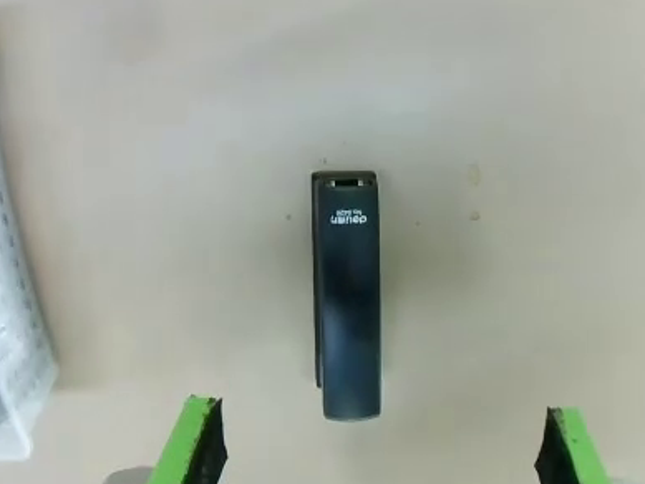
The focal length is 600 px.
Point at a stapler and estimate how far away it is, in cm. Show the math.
Position in the image: (349, 297)
Edges: (344, 171), (348, 419)
Size in pixels = sqrt((348 - 344)**2 + (419 - 171)**2) = 248 px
True size ~ 11.5 cm
Distance = focal length * true size / size in pixels = 600 * 11.5 / 248 = 27.8 cm
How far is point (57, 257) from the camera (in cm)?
30.4
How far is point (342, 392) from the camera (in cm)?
27.3
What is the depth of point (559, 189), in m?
0.286
